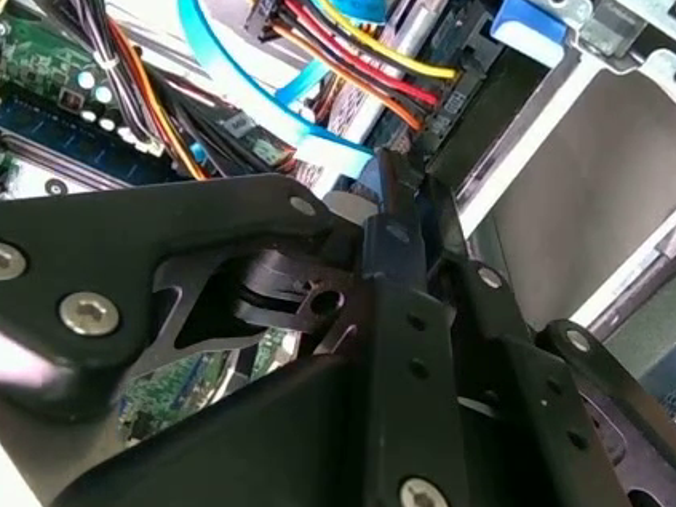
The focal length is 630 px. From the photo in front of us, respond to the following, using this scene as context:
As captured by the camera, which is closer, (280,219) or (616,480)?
(616,480)

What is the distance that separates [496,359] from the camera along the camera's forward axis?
0.329ft

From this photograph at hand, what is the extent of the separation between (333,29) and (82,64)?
0.197 m

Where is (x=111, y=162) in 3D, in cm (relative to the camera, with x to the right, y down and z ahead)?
(-10.7, -4.3, 30.1)

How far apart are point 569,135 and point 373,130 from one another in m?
0.133

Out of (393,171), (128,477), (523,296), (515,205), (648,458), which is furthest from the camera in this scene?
(515,205)

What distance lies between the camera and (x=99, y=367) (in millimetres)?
68

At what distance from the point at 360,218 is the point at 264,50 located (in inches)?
7.89

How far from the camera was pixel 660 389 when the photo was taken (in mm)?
409

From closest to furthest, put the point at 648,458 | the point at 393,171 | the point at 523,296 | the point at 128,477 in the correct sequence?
1. the point at 128,477
2. the point at 648,458
3. the point at 393,171
4. the point at 523,296

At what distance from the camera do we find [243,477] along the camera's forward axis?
0.067 metres

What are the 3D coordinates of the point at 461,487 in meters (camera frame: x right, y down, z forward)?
(0.013, 0.025, 0.068)

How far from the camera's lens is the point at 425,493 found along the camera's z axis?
0.066 meters

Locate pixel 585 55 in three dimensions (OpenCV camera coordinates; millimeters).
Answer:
(57, -46, 143)

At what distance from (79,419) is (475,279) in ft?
0.248

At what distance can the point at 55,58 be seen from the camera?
297mm

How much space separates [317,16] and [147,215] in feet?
0.249

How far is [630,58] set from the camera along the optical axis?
5.64 inches

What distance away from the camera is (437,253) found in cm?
12.9

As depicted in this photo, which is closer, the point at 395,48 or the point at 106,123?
the point at 395,48

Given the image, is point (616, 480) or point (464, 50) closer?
point (616, 480)

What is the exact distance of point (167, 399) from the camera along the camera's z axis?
431 millimetres

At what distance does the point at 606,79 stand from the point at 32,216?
9.46 inches
